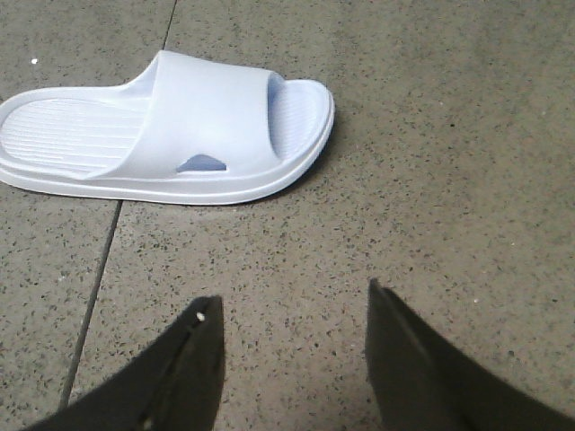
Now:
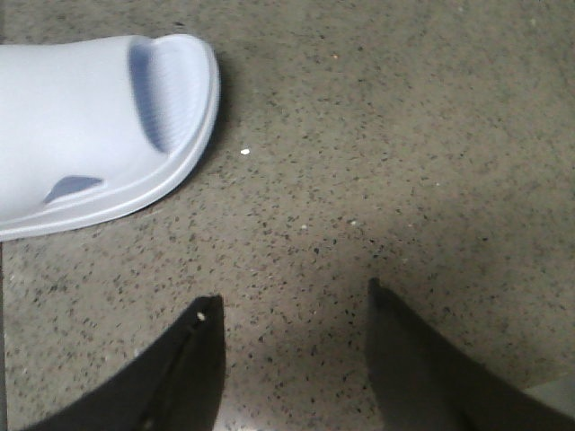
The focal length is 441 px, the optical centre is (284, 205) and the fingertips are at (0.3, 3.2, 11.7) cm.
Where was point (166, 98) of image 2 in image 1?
[287, 124]
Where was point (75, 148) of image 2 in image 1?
[215, 134]
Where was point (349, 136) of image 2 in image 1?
[435, 188]
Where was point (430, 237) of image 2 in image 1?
[503, 287]
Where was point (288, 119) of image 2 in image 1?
[382, 164]
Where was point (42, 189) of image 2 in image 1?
[179, 158]
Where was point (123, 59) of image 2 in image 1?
[262, 84]
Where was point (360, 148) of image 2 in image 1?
[444, 199]
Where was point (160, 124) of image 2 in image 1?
[278, 142]
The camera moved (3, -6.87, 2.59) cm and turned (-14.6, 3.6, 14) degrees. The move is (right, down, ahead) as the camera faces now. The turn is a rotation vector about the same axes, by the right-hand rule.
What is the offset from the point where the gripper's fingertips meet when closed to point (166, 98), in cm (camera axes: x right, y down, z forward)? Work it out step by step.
Match in image 1: (287, 124)
Lens distortion: small
Corrected for the turn = (287, 124) rotated by (14.6, -3.6, -14) degrees = (222, 5)
Shift in y = 5 − 98 = -93 px
Pixels from centre = 5 − 205 = -200 px
Depth = (focal length × move down − pixels from centre × move ahead) / shift = (441 × (-6.87) − (-200) × 2.59) / (-93) = (-3029.67 − (-518)) / (-93) = -2511.67 / (-93) = 27.0 cm
Right of the camera = (x − centre x) × depth / focal length = (166 − 284) × 27.0 / 441 = -7.2 cm
Down from the camera = (y − centre y) × depth / focal length = (98 − 205) × 27.0 / 441 = -6.6 cm
From the fingertips = (right, down, depth) − fingertips = (-7.2, -6.6, 27.0) − (0.3, 3.2, 11.7) = (-7.5, -9.8, 15.3) cm
Between the fingers? no
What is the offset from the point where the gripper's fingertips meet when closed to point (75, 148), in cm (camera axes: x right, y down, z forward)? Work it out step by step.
Match in image 1: (215, 134)
Lens distortion: small
Corrected for the turn = (215, 134) rotated by (14.6, -3.6, -14) degrees = (149, 35)
Shift in y = 35 − 148 = -113 px
Pixels from centre = 35 − 205 = -170 px
Depth = (focal length × move down − pixels from centre × move ahead) / shift = (441 × (-6.87) − (-170) × 2.59) / (-113) = (-3029.67 − (-440.3)) / (-113) = -2589.37 / (-113) = 22.9 cm
Right of the camera = (x − centre x) × depth / focal length = (75 − 284) × 22.9 / 441 = -10.9 cm
Down from the camera = (y − centre y) × depth / focal length = (148 − 205) × 22.9 / 441 = -3.0 cm
From the fingertips = (right, down, depth) − fingertips = (-10.9, -3.0, 22.9) − (0.3, 3.2, 11.7) = (-11.2, -6.2, 11.2) cm
Between the fingers? no
